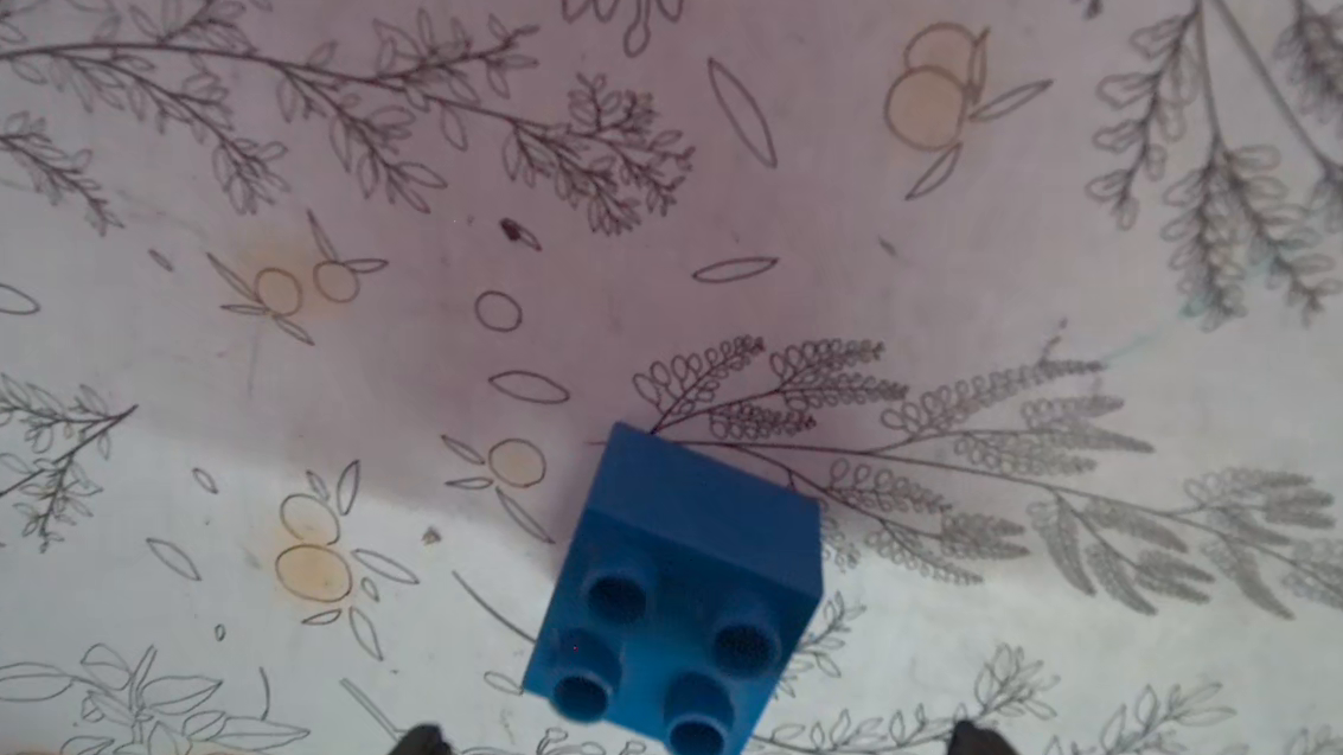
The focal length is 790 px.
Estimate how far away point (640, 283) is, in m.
0.098
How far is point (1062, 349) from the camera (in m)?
0.096
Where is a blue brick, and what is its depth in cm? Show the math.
Location: (688, 581)
Opposite edges: (565, 559), (794, 646)
Size in the image = sqrt((794 - 565)^2 + (646 - 559)^2) = 245 px
Physical size ≈ 2.9 cm
Distance = focal length * physical size / size in the image = 790 * 2.9 / 245 = 9.4 cm
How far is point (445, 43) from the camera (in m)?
0.090
